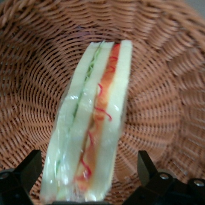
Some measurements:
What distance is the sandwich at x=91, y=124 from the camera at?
12.5 centimeters from the camera.
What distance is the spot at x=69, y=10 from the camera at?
16.3 centimeters from the camera.
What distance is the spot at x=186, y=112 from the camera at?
19.1 centimeters from the camera.
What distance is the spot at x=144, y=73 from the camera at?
18.9 centimeters from the camera.
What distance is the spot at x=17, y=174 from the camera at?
11.5 centimeters from the camera.
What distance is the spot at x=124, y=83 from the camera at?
14.4 centimeters from the camera.
